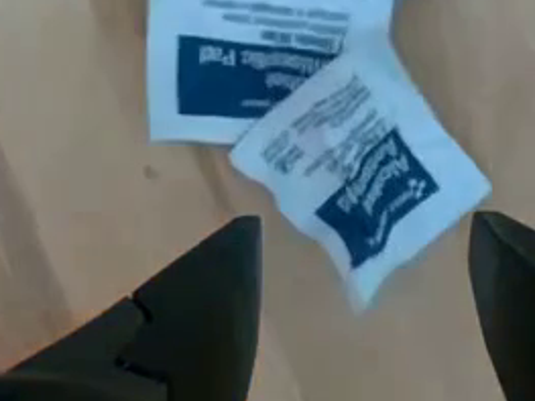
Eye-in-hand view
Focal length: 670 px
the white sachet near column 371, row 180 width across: 1.5 in
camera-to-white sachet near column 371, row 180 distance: 5.6 in
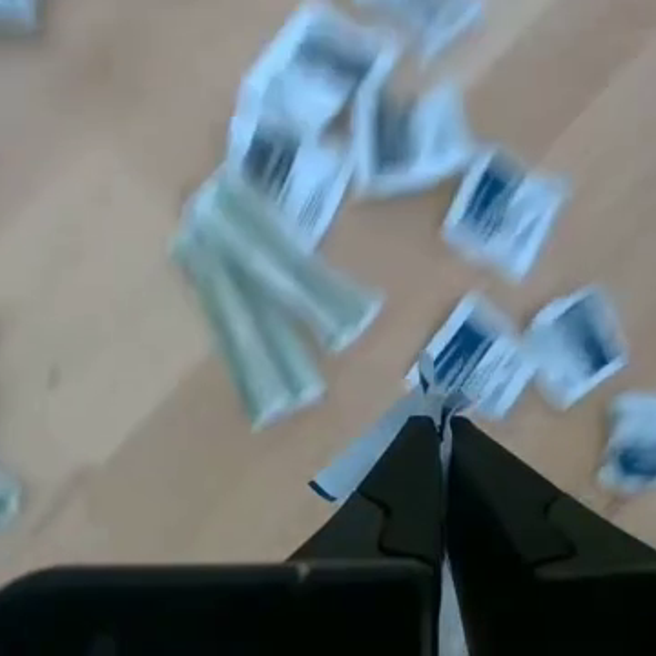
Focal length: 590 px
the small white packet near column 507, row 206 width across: 1.9 in
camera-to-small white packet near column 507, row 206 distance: 10.9 in
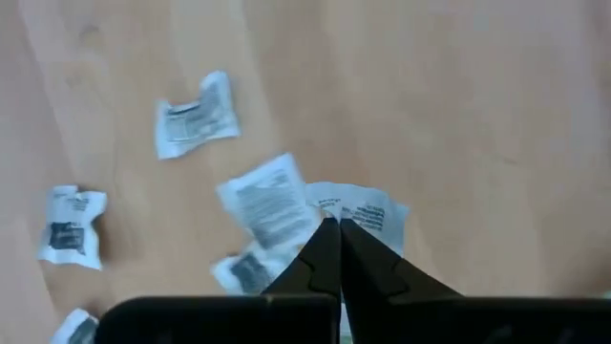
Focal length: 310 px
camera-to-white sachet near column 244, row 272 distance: 7.8 in
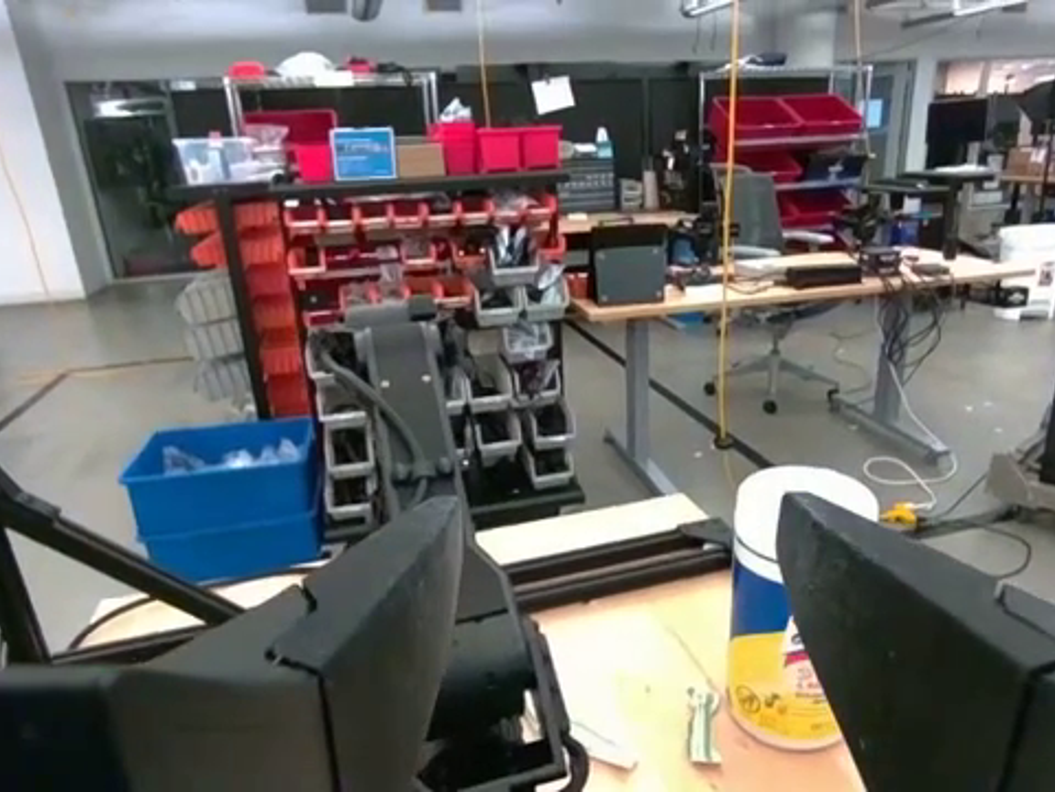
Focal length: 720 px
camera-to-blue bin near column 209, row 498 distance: 85.4 in
